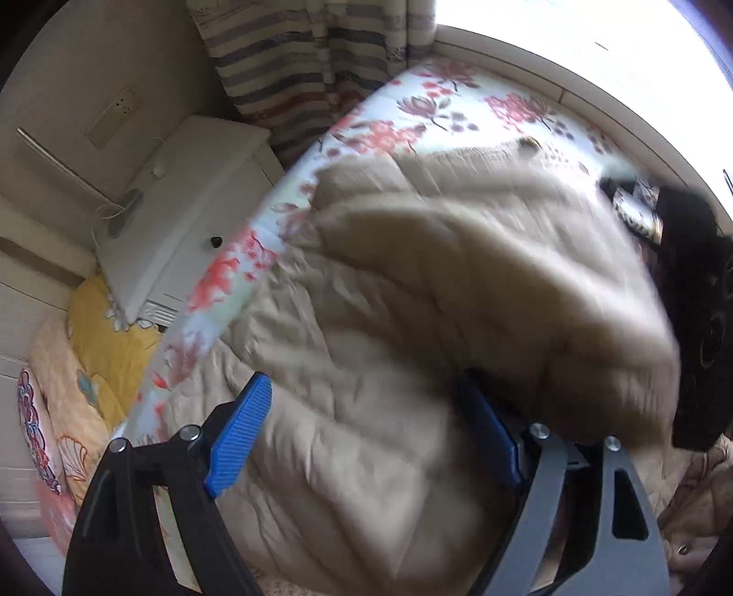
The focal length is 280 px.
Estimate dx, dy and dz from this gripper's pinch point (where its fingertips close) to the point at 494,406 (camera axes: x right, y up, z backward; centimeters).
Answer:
(4.5, -0.2, 4.4)

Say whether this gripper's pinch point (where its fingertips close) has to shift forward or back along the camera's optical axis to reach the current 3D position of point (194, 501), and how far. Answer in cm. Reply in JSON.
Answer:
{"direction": "back", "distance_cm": 8.5}

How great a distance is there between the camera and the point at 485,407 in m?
0.088

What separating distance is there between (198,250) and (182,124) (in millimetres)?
469

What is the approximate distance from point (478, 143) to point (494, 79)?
186 millimetres

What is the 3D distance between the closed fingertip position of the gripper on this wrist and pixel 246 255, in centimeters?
18.5

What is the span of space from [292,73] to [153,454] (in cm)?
72.3

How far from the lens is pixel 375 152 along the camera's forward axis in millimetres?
271

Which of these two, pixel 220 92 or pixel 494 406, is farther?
pixel 220 92

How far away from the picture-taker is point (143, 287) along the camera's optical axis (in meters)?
0.456

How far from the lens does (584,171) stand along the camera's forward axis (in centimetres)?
23.9

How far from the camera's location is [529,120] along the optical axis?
0.883 ft

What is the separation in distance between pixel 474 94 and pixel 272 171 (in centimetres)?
48.9

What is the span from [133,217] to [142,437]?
58.3cm

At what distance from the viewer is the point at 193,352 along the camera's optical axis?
0.759 ft

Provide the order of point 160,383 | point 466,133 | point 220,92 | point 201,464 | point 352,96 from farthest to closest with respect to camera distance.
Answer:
1. point 220,92
2. point 352,96
3. point 466,133
4. point 160,383
5. point 201,464

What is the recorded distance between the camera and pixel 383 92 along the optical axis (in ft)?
1.005

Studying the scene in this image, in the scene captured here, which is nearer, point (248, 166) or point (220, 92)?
point (248, 166)

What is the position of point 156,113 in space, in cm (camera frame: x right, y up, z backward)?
(-59.8, 53.8, -50.3)

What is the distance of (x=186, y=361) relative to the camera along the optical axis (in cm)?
23.0

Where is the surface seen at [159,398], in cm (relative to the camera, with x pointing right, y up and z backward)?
(-21.3, -9.9, -22.2)

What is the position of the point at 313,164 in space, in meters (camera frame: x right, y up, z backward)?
(-0.056, 0.148, -0.276)

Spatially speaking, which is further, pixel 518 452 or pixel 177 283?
pixel 177 283

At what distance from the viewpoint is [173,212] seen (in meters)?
0.487

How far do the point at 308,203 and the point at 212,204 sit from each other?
0.384 m

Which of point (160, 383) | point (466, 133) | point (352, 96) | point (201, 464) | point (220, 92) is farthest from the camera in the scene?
point (220, 92)

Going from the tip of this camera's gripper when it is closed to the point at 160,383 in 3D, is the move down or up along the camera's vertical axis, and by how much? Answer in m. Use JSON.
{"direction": "down", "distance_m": 0.049}
